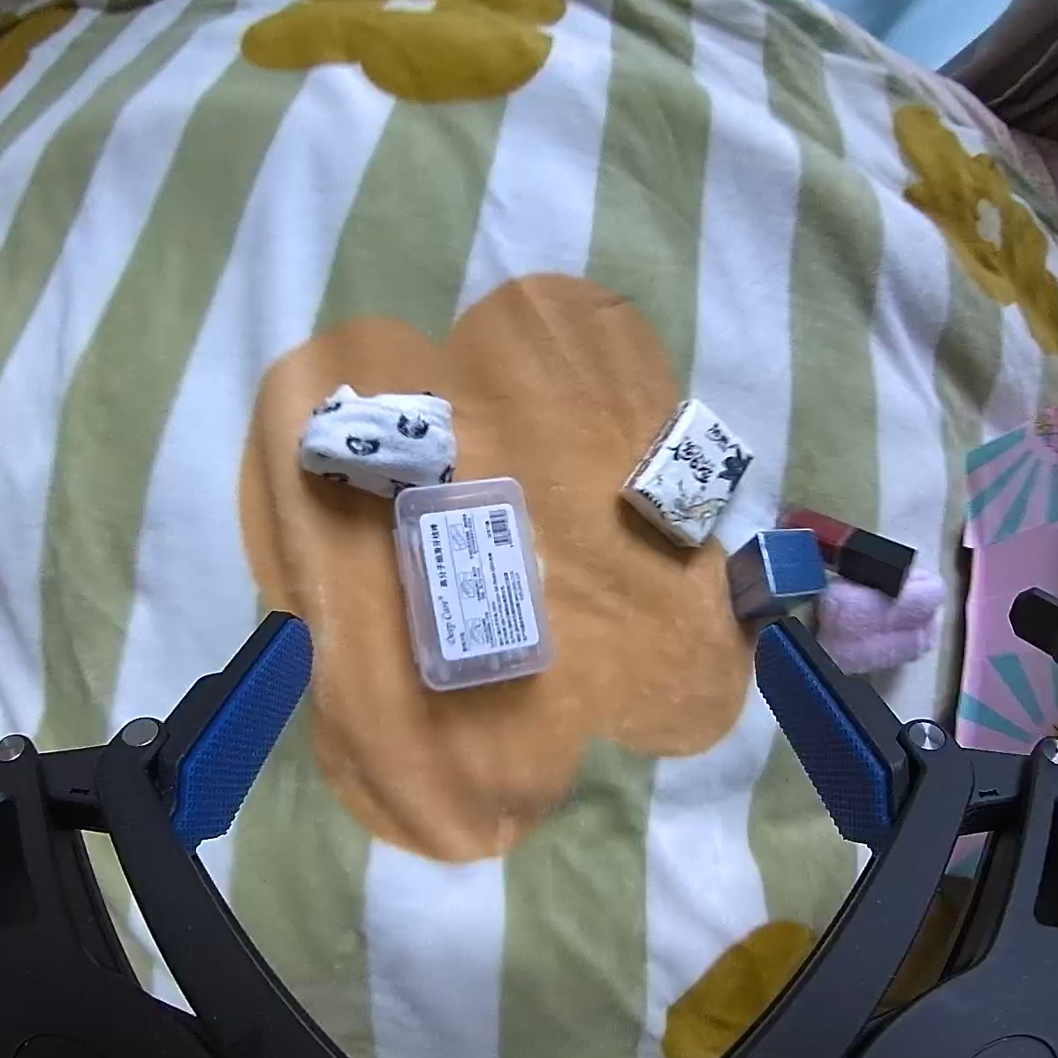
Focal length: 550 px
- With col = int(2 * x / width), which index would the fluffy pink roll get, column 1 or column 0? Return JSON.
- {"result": "column 1"}
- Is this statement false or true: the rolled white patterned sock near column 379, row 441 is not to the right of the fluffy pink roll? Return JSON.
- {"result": "true"}
